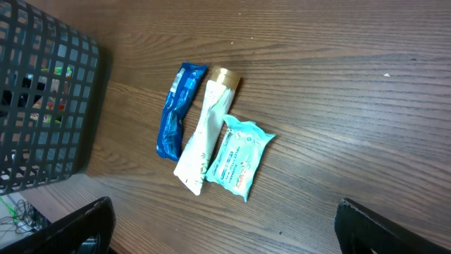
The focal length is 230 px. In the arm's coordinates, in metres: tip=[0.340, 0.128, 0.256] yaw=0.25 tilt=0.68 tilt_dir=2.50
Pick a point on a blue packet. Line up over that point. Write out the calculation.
Blue packet: pixel (192, 71)
Going straight down, the gripper lands at: (307, 165)
Gap right in the image ≈ -0.193 m
Gap up in the image ≈ 0.161 m
Image right, in the arm's axes = (cos(yaw), sin(yaw)) = (cos(0.25), sin(0.25)) = (0.969, 0.247)
Image up, in the arm's axes = (-sin(yaw), cos(yaw)) = (-0.247, 0.969)
Move = gap right · image right + gap up · image up = -0.193 · (0.969, 0.247) + 0.161 · (-0.247, 0.969) = (-0.227, 0.108) m
Goal = tip + move = (0.340, 0.128) + (-0.227, 0.108) = (0.113, 0.236) m
Distance to move = √((-0.227)² + 0.108²) = 0.251 m
Lined up before the move (within 0.02 m)? 0.251 ≥ 0.02, so no
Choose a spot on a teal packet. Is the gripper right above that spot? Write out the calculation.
Teal packet: pixel (232, 169)
Going straight down, the gripper lands at: (307, 165)
Gap right in the image ≈ -0.106 m
Gap up in the image ≈ -0.009 m
Image right, in the arm's axes = (cos(yaw), sin(yaw)) = (cos(0.25), sin(0.25)) = (0.969, 0.247)
Image up, in the arm's axes = (-sin(yaw), cos(yaw)) = (-0.247, 0.969)
Move = gap right · image right + gap up · image up = -0.106 · (0.969, 0.247) + (-0.009) · (-0.247, 0.969) = (-0.100, -0.035) m
Goal = tip + move = (0.340, 0.128) + (-0.100, -0.035) = (0.240, 0.093) m
Distance to move = √((-0.100)² + (-0.035)²) = 0.106 m
Lined up (within 0.02 m)? 0.106 ≥ 0.02, so no
